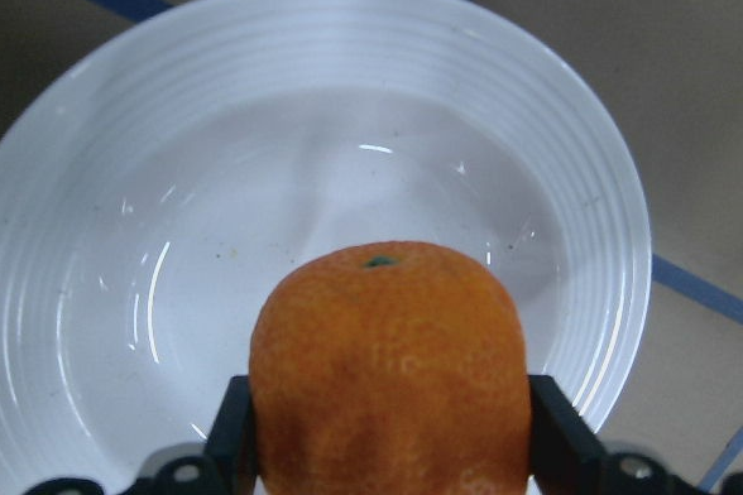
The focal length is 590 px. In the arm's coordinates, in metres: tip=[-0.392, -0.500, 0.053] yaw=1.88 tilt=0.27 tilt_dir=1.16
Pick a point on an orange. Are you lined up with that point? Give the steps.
Orange: at (391, 387)
Going straight down, the gripper lands at: (342, 302)
Error right in the image ≈ -0.007 m (measured in the arm's xy plane; from this camera angle, the point appears right of the landing spot)
Error up in the image ≈ 0.025 m (measured in the arm's xy plane; from this camera angle, the point appears below the landing spot)
Image right, in the arm's axes = (cos(yaw), sin(yaw)) = (cos(1.88), sin(1.88)) = (-0.304, 0.953)
Image up, in the arm's axes = (-sin(yaw), cos(yaw)) = (-0.953, -0.304)
Move = error right × image right + error up × image up = -0.007 × (-0.304, 0.953) + 0.025 × (-0.953, -0.304) = (-0.022, -0.014) m
New position = tip + move = (-0.392, -0.500) + (-0.022, -0.014) = (-0.414, -0.514) m
Length of the move = √((-0.022)² + (-0.014)²) = 0.026 m
Lined up (within 0.02 m)? 0.026 ≥ 0.02, so no
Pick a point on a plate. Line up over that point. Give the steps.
Plate: at (272, 125)
Going straight down, the gripper lands at: (342, 302)
Error right in the image ≈ -0.024 m
Error up in the image ≈ 0.072 m
Image right, in the arm's axes = (cos(yaw), sin(yaw)) = (cos(1.88), sin(1.88)) = (-0.304, 0.953)
Image up, in the arm's axes = (-sin(yaw), cos(yaw)) = (-0.953, -0.304)
Move = error right × image right + error up × image up = -0.024 × (-0.304, 0.953) + 0.072 × (-0.953, -0.304) = (-0.061, -0.045) m
New position = tip + move = (-0.392, -0.500) + (-0.061, -0.045) = (-0.453, -0.545) m
Length of the move = √((-0.061)² + (-0.045)²) = 0.076 m
Lined up to begin with (within 0.02 m)? 0.076 ≥ 0.02, so no
